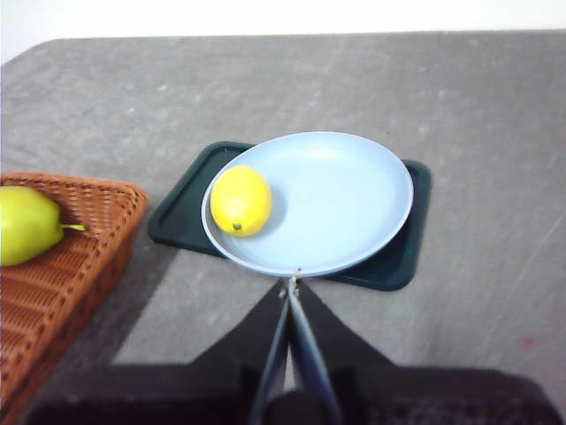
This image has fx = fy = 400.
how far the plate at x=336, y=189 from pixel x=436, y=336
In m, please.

0.169

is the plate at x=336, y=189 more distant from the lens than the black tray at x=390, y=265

yes

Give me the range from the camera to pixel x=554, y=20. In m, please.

0.598

